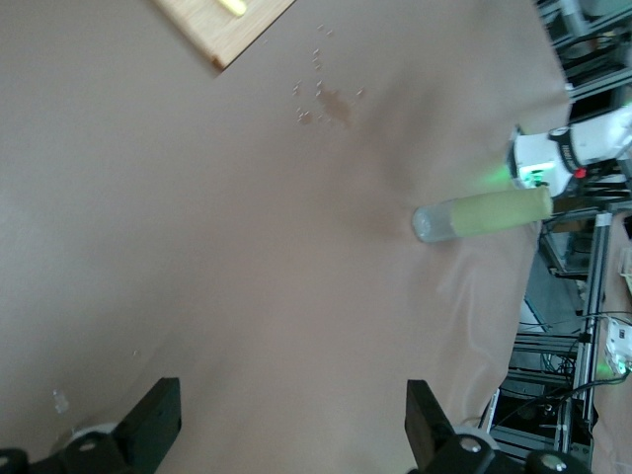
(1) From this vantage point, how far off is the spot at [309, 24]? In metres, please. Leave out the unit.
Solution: 0.625
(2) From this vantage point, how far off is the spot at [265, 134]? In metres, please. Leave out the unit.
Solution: 0.541
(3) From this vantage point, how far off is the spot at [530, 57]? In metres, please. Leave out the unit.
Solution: 1.276
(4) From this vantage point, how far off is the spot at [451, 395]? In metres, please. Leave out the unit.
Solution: 0.742
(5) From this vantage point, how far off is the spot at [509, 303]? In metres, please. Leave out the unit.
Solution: 0.946
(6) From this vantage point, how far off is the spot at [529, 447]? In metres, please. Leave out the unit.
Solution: 1.359
